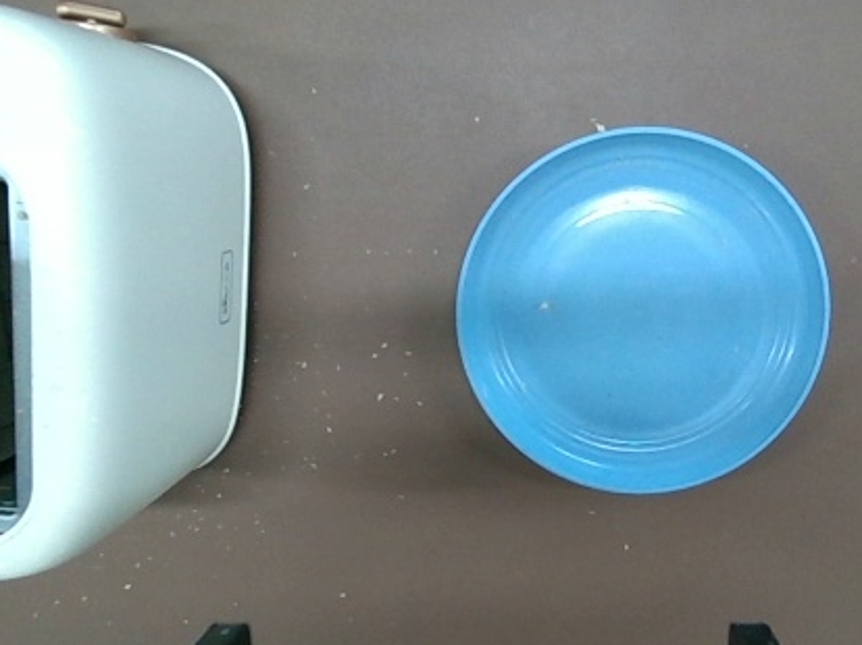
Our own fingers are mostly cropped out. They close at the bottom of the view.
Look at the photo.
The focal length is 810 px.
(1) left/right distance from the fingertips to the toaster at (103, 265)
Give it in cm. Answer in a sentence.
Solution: Compared with the fingertips, the toaster at (103, 265) sits off to the side by 15.4 centimetres to the left.
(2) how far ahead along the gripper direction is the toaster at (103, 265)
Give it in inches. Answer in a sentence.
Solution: Counting only the direction the gripper points, the toaster at (103, 265) is ahead of the jaw tips by 5.5 inches.
